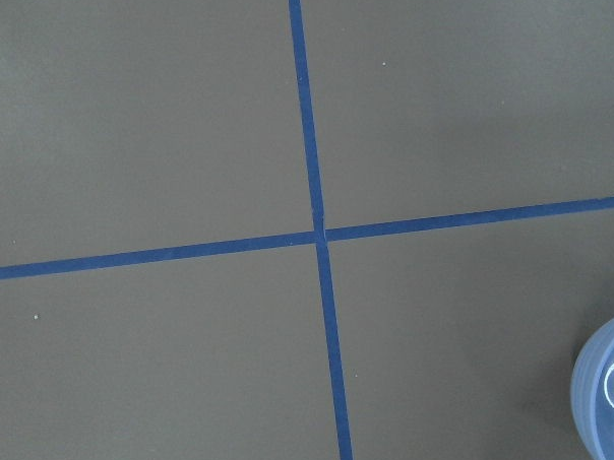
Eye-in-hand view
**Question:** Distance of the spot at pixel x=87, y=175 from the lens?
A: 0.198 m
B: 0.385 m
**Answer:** B

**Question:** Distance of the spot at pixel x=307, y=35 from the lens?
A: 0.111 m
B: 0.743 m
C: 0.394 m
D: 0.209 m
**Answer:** C

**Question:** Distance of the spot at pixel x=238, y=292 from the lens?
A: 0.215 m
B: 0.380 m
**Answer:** B

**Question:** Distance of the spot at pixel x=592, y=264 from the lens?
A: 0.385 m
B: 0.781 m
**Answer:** A

